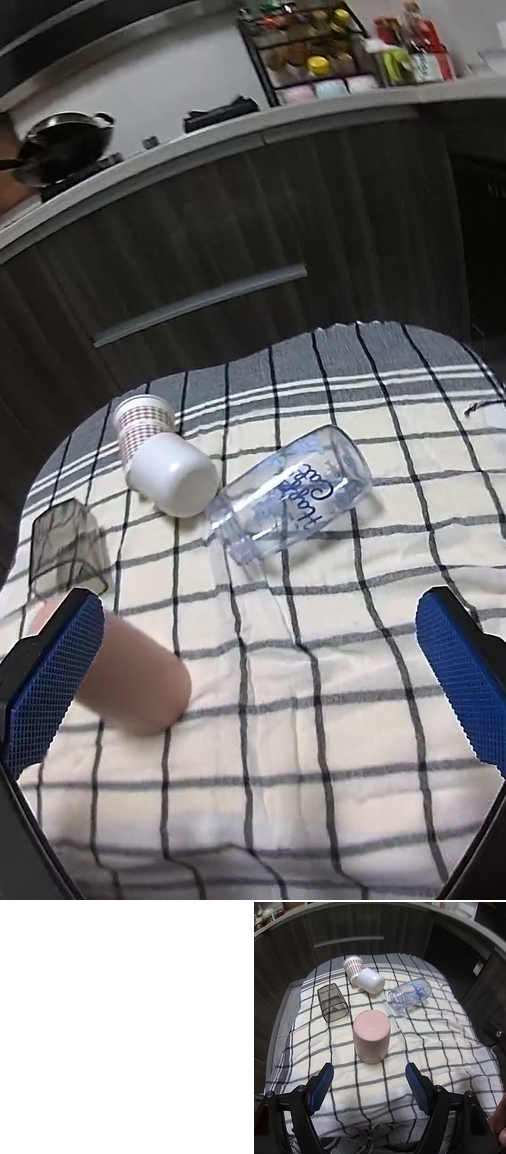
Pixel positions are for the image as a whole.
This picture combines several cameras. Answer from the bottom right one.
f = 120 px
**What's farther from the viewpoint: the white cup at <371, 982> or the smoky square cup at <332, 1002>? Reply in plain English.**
From the camera's viewpoint, the farther of the white cup at <371, 982> and the smoky square cup at <332, 1002> is the white cup.

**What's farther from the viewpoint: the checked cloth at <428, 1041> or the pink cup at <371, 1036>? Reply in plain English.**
From the camera's viewpoint, the farther of the checked cloth at <428, 1041> and the pink cup at <371, 1036> is the checked cloth.

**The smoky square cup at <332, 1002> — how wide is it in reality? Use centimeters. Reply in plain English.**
From the image, the width of the smoky square cup at <332, 1002> is estimated at 6.2 cm.

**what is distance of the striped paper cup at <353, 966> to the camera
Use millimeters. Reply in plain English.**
The camera sees the striped paper cup at <353, 966> at a depth of 334 mm.

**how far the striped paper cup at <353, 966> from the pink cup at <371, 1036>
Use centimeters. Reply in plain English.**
The actual distance between the striped paper cup at <353, 966> and the pink cup at <371, 1036> is close to 27.4 cm.

